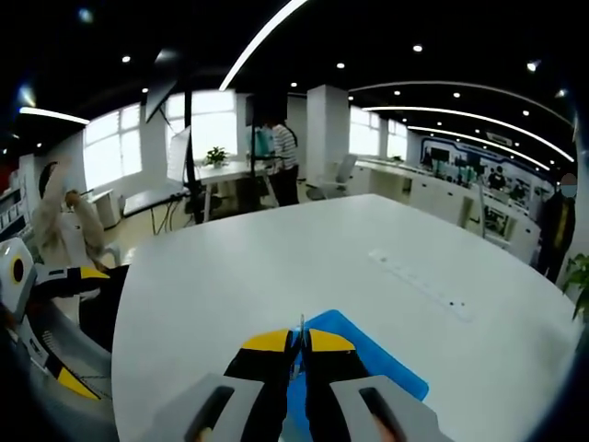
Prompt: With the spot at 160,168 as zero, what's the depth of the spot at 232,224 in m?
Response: -2.635

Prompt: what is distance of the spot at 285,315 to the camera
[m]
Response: 0.298

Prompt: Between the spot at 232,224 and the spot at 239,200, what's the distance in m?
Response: 2.166

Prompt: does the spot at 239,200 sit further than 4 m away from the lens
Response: No.

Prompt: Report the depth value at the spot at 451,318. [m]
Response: 0.254

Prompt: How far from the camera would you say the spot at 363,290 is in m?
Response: 0.350

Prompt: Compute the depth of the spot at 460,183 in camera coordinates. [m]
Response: 3.439

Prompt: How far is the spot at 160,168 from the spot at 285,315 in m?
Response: 4.459

